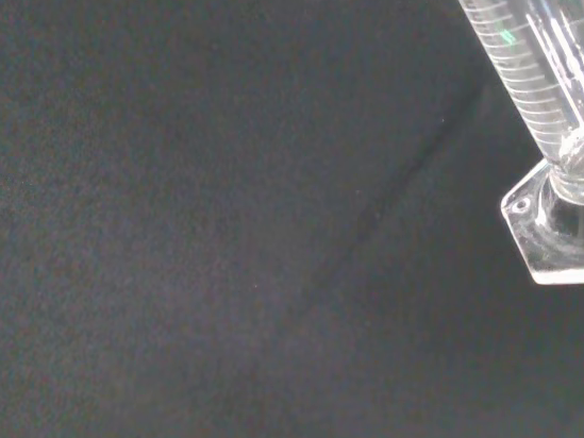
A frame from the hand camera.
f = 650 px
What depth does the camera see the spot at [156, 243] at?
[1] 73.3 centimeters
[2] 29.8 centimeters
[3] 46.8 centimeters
[2]
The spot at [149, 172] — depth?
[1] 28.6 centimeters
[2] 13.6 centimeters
[1]
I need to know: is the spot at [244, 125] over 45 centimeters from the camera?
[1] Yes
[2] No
[2]
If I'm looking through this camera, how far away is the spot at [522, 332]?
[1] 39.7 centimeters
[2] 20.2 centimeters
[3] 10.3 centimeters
[1]
